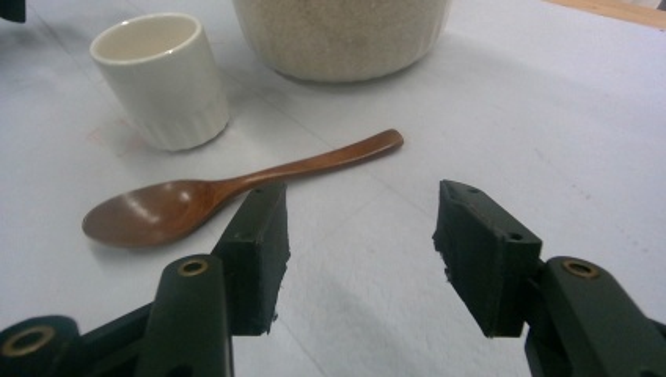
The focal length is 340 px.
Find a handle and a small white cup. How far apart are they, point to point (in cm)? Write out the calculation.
Handle: pixel (354, 153), depth ~ 21.5 cm
Small white cup: pixel (187, 104), depth ~ 20.6 cm
Difference across the image ~ 10.5 cm
Depth difference = 21.5 - 20.6 = 0.9 cm
Straight-line distance = sqrt(difference across the image**2 + depth difference**2) = sqrt(10.5**2 + 0.9**2) = 10.5 cm
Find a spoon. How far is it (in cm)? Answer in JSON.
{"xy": [146, 217], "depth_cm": 18.6}
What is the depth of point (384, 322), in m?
0.152
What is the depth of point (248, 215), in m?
0.082
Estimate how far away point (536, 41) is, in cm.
29.6
